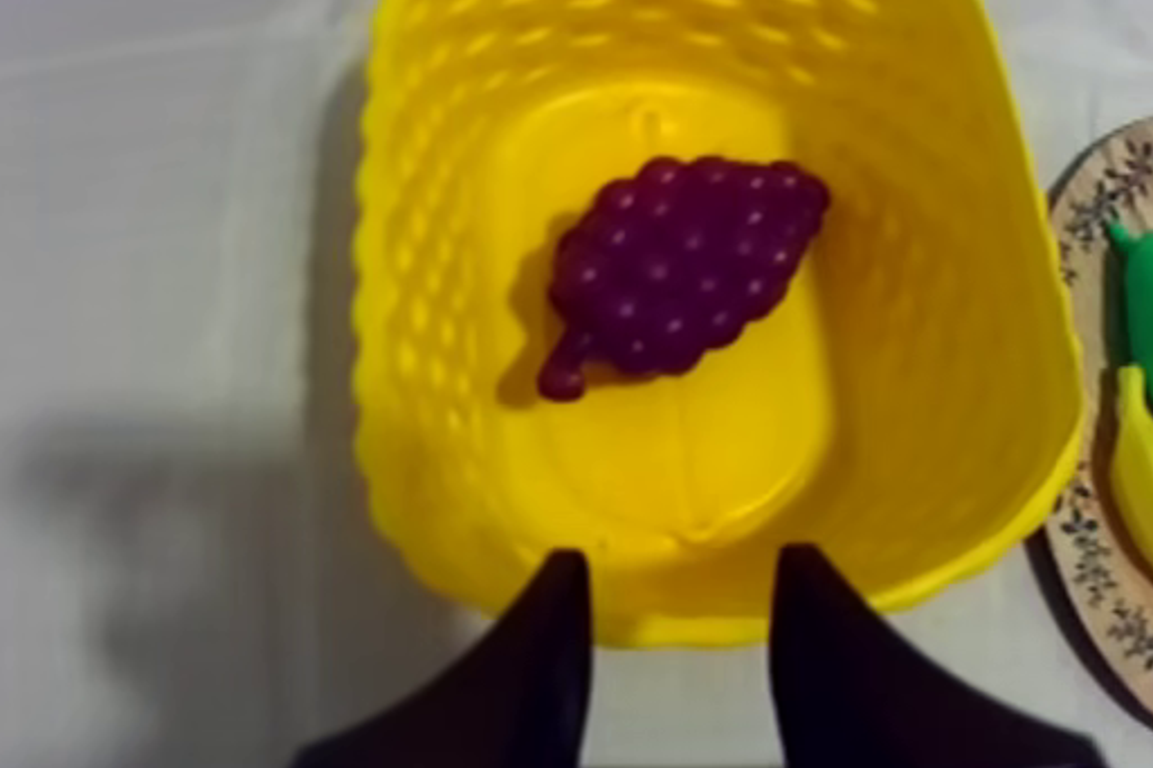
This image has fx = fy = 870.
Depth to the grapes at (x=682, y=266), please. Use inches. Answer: 11.0 inches
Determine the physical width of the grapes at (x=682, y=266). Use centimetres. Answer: 7.1 centimetres
